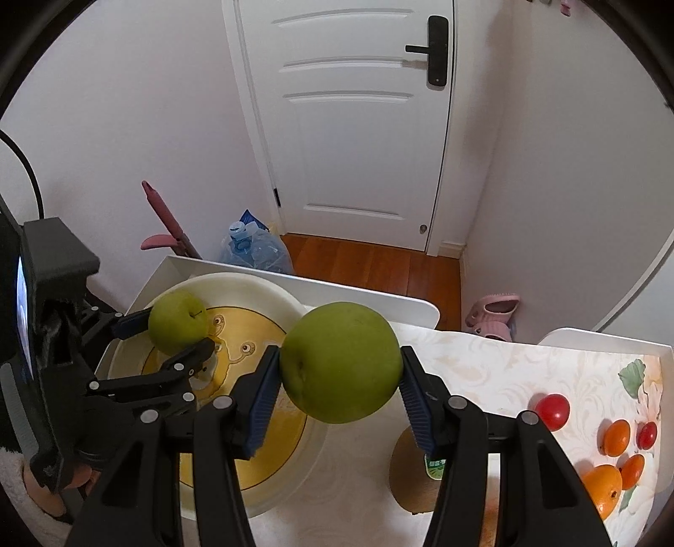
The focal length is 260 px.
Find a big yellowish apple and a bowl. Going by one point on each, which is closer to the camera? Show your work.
Big yellowish apple: pixel (340, 356), depth ≈ 9.3 cm
Bowl: pixel (251, 314), depth ≈ 21.3 cm
Compare the depths: 9.3 < 21.3
Closer: big yellowish apple
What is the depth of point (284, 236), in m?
1.394
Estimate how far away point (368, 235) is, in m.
1.272
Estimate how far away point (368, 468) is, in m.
0.141
